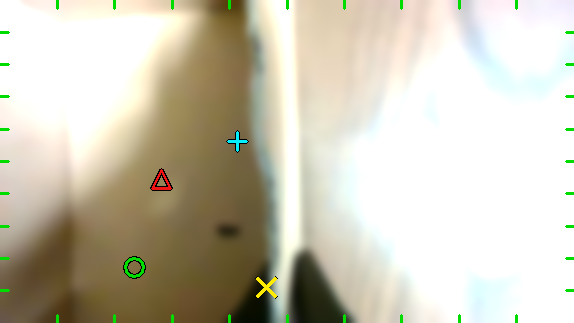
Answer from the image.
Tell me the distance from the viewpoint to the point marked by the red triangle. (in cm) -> about 15.7 centimeters
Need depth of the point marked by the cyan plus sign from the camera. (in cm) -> about 15.1 centimeters
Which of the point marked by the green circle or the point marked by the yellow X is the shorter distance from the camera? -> the point marked by the yellow X
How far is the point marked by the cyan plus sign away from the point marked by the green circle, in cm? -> about 9.0 centimeters
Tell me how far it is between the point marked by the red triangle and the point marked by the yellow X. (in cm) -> about 11.2 centimeters
